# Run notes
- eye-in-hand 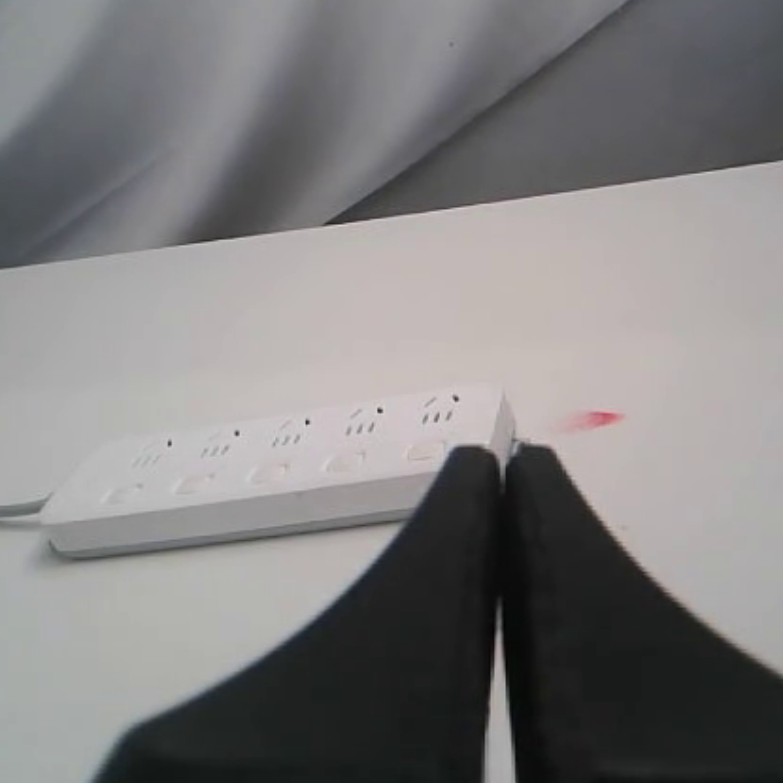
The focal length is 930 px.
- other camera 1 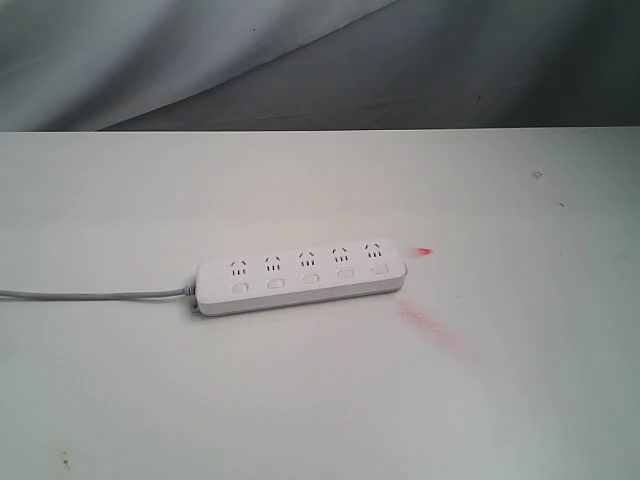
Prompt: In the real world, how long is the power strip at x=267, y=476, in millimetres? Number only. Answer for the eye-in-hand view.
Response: 247

